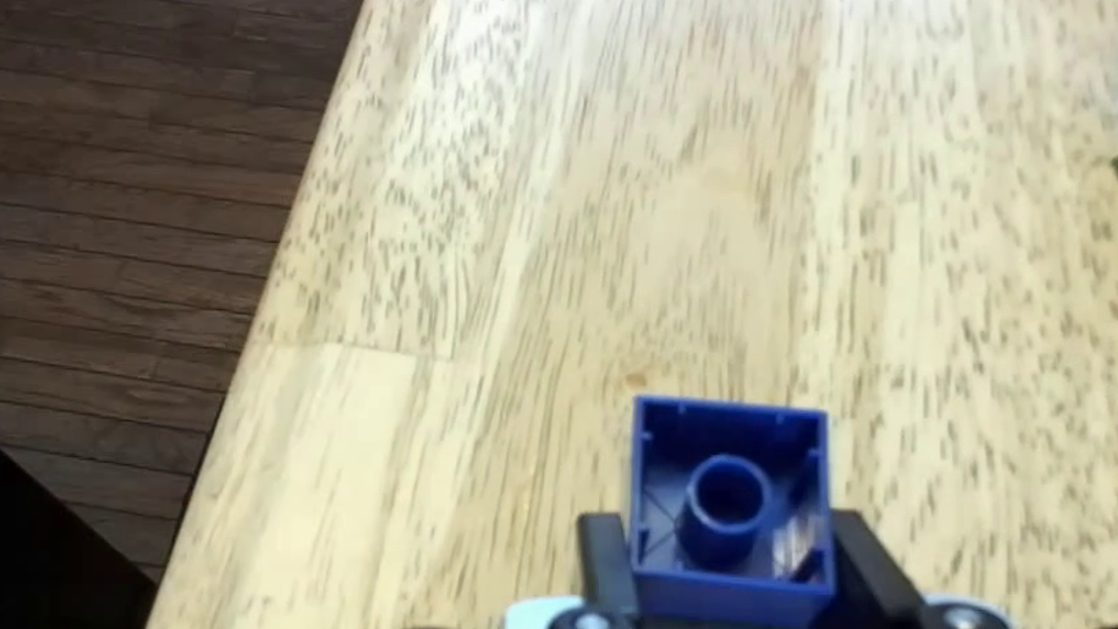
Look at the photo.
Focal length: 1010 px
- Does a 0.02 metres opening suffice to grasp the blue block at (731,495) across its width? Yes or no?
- no
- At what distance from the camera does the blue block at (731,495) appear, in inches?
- Depth: 6.5 inches.
